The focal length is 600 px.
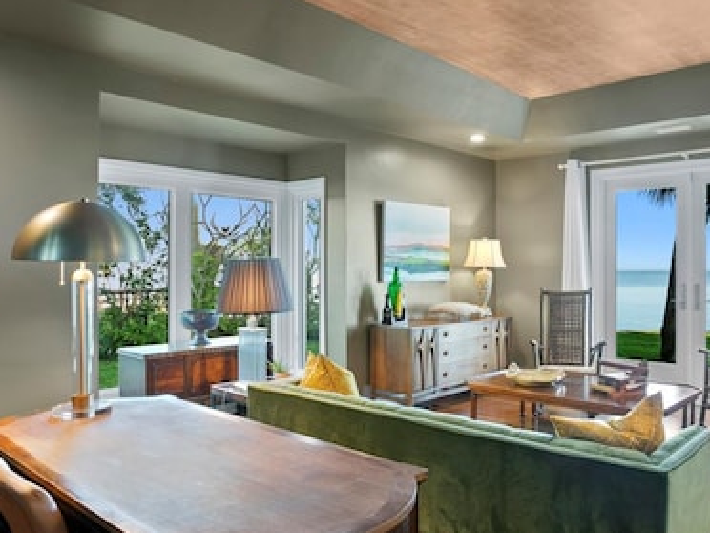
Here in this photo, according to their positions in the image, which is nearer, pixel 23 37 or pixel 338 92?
pixel 23 37

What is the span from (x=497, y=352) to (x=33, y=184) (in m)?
4.44

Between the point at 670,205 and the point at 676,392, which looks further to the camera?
the point at 670,205

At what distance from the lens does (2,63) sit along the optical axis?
3591mm

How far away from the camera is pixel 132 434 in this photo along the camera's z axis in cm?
201

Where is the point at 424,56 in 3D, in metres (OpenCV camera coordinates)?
(0.56, -1.64, 4.68)

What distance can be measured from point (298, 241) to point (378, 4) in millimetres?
2873

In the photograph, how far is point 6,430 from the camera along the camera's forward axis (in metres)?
2.10

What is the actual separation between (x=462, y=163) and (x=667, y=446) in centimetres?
495

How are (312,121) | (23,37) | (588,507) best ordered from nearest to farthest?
(588,507)
(23,37)
(312,121)

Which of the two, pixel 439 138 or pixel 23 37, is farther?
pixel 439 138

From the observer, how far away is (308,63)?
409 centimetres

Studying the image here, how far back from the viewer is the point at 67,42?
12.1 feet

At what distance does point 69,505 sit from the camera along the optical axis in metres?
1.51

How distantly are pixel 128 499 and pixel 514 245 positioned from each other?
5987mm

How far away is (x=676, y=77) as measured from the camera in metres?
4.83

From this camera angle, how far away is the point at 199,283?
561cm

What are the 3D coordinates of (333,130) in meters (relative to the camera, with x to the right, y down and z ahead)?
(-0.17, -1.20, 5.39)

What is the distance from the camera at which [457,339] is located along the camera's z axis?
579cm

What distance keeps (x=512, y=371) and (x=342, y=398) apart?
175 centimetres

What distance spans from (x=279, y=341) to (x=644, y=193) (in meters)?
4.06

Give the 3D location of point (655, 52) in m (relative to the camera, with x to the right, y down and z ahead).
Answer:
(2.32, -1.65, 4.40)

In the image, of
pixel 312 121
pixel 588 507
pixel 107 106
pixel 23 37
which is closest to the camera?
pixel 588 507
